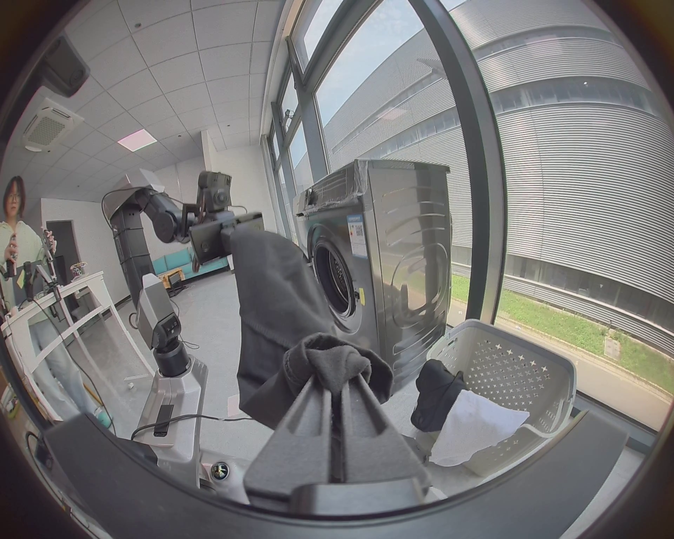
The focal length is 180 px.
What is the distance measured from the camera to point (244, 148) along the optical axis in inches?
160.94

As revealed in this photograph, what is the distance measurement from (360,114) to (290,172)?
2.51 m

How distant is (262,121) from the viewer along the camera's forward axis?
3.18 m

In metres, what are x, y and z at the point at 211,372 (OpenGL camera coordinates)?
(-0.842, -0.687, -0.962)

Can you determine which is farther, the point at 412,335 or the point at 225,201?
the point at 412,335

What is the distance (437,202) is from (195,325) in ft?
7.65

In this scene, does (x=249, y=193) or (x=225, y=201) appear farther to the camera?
(x=249, y=193)

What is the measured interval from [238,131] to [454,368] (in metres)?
5.36

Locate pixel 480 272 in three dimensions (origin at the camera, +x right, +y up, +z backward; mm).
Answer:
(525, -11, -561)

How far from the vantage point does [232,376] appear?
92.5 centimetres

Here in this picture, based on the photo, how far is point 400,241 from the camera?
507 mm

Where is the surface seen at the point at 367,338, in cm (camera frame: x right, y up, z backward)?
(10.6, -24.7, -62.2)

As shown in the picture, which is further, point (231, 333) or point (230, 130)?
point (230, 130)

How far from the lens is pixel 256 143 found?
4.22m

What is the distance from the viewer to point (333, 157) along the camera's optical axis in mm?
1589

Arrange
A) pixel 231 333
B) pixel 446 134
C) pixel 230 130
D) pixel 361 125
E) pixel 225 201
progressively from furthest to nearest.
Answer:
1. pixel 230 130
2. pixel 231 333
3. pixel 361 125
4. pixel 446 134
5. pixel 225 201

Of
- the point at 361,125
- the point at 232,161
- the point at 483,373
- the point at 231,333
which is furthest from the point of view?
the point at 232,161

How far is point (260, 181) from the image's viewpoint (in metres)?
4.51

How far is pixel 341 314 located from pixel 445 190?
2.121 feet

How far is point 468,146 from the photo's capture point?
1.477 ft

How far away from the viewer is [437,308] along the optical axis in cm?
68.4

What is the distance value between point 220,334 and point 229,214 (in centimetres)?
162.3

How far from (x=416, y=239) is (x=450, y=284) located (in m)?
0.33
